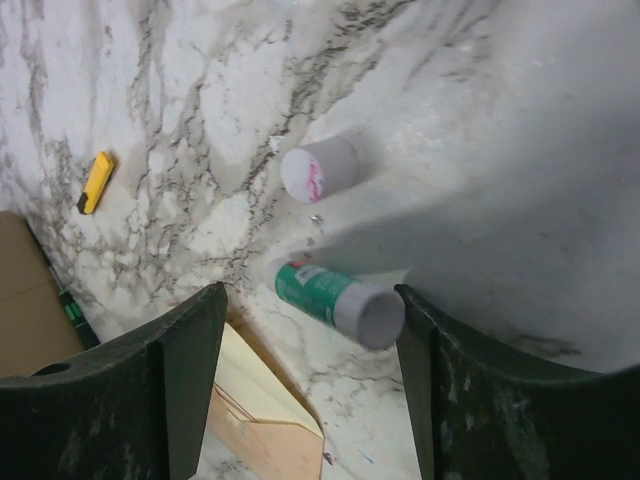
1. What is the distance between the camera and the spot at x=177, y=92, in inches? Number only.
7.7
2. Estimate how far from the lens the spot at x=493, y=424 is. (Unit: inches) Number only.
2.4
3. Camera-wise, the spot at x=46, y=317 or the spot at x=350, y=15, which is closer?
spot at x=350, y=15
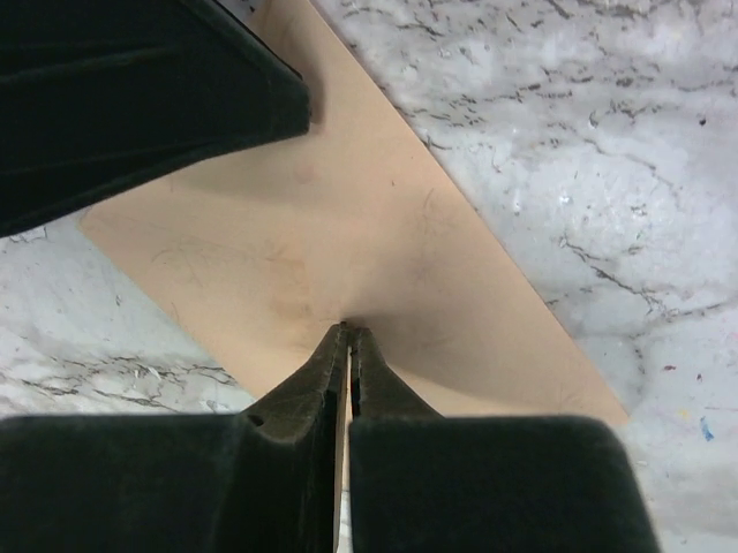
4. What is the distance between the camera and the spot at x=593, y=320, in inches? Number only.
5.2
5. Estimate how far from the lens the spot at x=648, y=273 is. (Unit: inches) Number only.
4.8
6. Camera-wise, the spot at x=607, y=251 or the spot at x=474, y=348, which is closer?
spot at x=607, y=251
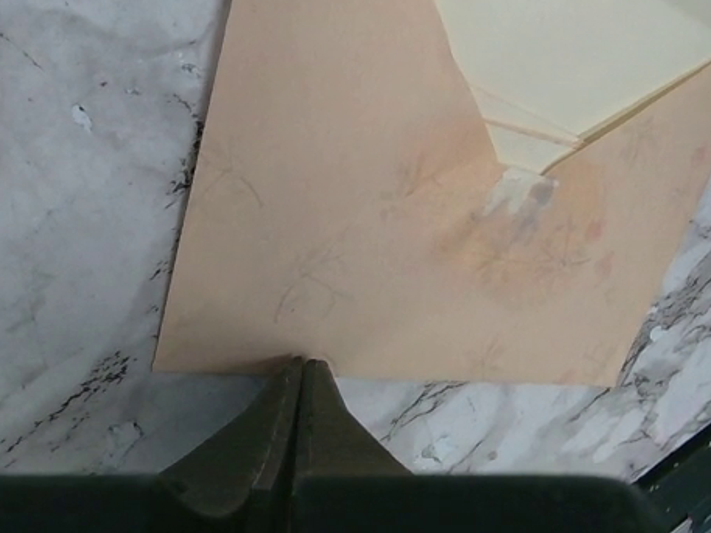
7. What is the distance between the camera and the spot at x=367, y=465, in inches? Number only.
3.2
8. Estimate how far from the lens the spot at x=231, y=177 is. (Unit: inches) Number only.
4.9
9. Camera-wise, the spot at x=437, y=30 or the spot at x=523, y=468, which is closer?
spot at x=437, y=30
